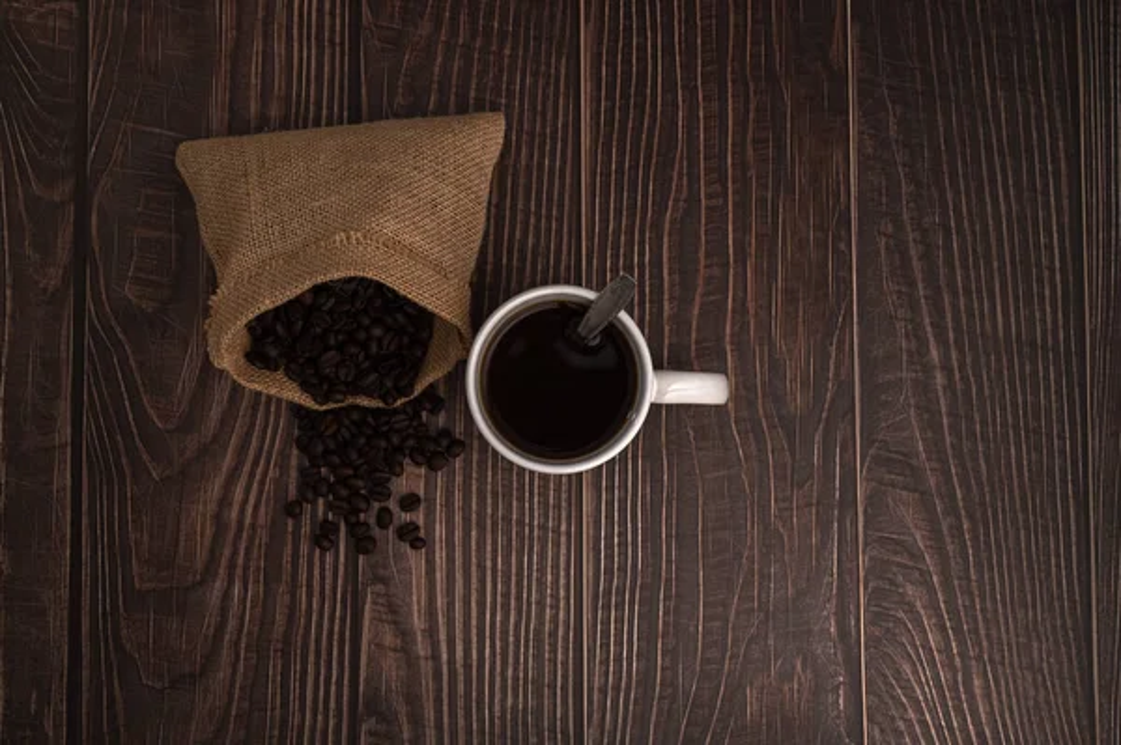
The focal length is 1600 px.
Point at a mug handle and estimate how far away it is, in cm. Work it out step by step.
Location: (690, 387)
Opposite edges: (654, 385), (727, 391)
Span in the image = √((727 - 654)² + (391 - 385)²) = 73 px
Real span ≈ 3.3 cm
Depth = focal length · real span / span in the image = 1600 · 3.3 / 73 = 72.3 cm
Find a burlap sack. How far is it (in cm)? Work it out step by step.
Location: (344, 223)
Opposite edges: (206, 249), (486, 196)
Span in the image = √((486 - 206)² + (249 - 196)²) = 285 px
Real span ≈ 13.2 cm
Depth = focal length · real span / span in the image = 1600 · 13.2 / 285 = 74.1 cm
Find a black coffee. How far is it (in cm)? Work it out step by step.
Location: (559, 385)
Opposite edges: (486, 370), (634, 400)
Span in the image = √((634 - 486)² + (400 - 370)²) = 151 px
Real span ≈ 6.9 cm
Depth = focal length · real span / span in the image = 1600 · 6.9 / 151 = 73.1 cm
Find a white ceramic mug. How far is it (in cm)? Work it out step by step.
Location: (645, 381)
Opposite edges: (468, 365), (727, 400)
Span in the image = √((727 - 468)² + (400 - 365)²) = 261 px
Real span ≈ 11.8 cm
Depth = focal length · real span / span in the image = 1600 · 11.8 / 261 = 72.3 cm
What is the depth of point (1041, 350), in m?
0.794
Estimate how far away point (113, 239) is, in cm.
77.8
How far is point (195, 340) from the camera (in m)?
0.775
